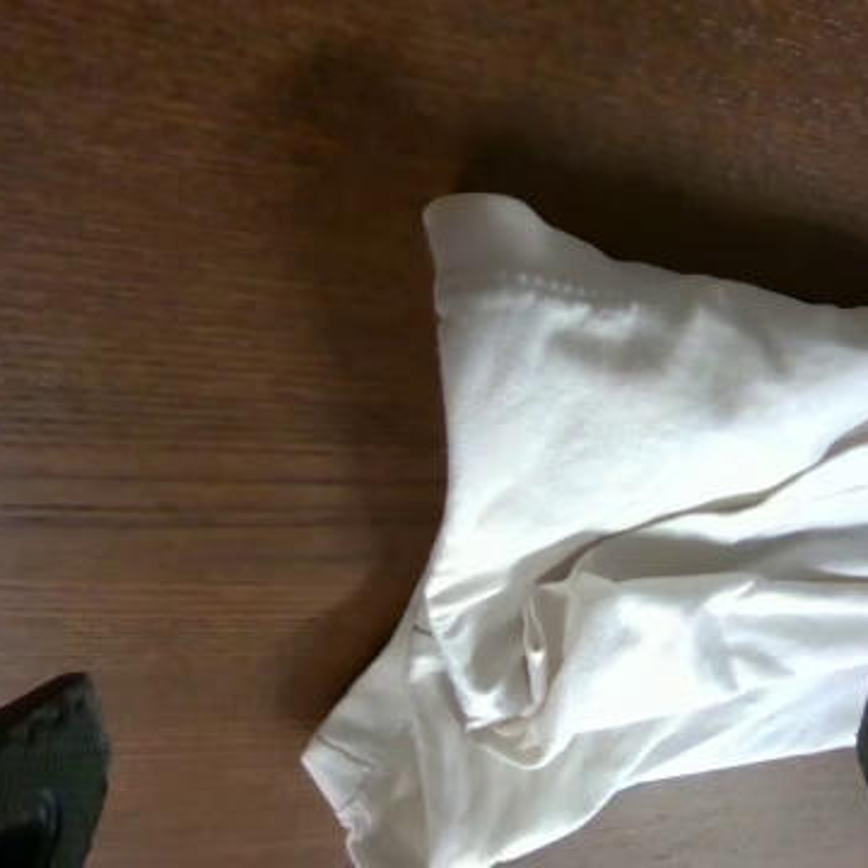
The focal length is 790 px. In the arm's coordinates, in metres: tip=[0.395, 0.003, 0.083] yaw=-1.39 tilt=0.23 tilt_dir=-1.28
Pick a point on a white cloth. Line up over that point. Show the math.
White cloth: pixel (789, 493)
Spot straight below the gripper: (392, 417)
Gap right in the picture ≈ 0.089 m
Gap up in the picture ≈ -0.017 m
Picture right, in the arm's axes = (cos(yaw), sin(yaw)) = (cos(-1.39), sin(-1.39)) = (0.180, -0.984)
Picture up, in the arm's axes = (-sin(yaw), cos(yaw)) = (0.984, 0.180)
Move = gap right * picture right + gap up * picture up = 0.089 * (0.180, -0.984) + (-0.017) * (0.984, 0.180) = (-0.001, -0.091) m
Goal = tip + move = (0.395, 0.003) + (-0.001, -0.091) = (0.394, -0.088) m
Length of the move = sqrt((-0.001)^2 + (-0.091)^2) = 0.091 m
Lined up already (within 0.02 m)? 0.091 >= 0.02, so no
